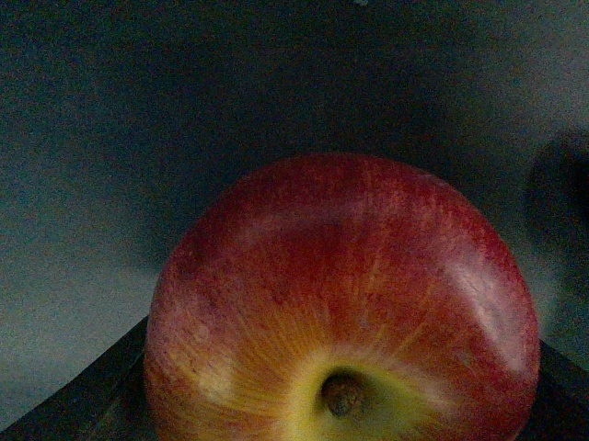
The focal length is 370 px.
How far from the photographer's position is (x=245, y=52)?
4.35 inches

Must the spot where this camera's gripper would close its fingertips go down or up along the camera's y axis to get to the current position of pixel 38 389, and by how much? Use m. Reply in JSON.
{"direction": "down", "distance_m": 0.034}

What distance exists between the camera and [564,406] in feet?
0.21

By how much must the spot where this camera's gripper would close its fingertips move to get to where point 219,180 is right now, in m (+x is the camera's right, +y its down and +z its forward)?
(-0.032, -0.037, 0.016)

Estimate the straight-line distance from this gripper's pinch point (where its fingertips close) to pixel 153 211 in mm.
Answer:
61

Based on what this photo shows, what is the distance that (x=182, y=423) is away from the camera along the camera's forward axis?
61 millimetres

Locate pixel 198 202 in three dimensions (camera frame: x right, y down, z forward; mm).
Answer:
(-31, -7, 117)

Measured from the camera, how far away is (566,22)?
0.12 meters

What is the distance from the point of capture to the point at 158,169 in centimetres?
11.4

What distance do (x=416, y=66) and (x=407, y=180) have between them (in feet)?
0.23

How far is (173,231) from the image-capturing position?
0.12 metres

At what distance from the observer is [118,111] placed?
0.11 meters

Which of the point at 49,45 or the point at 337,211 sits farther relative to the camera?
the point at 49,45

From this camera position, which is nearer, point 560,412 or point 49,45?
point 560,412

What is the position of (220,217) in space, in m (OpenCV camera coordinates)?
(-0.013, -0.001, 0.063)

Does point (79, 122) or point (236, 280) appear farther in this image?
point (79, 122)

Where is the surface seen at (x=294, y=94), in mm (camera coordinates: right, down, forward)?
(0, -41, 114)

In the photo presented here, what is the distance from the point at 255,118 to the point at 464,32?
0.07 metres

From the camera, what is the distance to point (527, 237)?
0.412 feet

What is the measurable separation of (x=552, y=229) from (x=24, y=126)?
17.5 cm

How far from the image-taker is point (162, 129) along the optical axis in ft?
0.37

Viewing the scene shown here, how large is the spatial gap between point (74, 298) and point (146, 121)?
0.207 feet

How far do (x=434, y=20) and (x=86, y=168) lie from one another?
11.8cm

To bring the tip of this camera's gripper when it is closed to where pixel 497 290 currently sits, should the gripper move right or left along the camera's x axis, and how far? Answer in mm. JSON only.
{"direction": "right", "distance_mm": 25}

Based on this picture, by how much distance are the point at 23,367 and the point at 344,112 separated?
0.14 meters
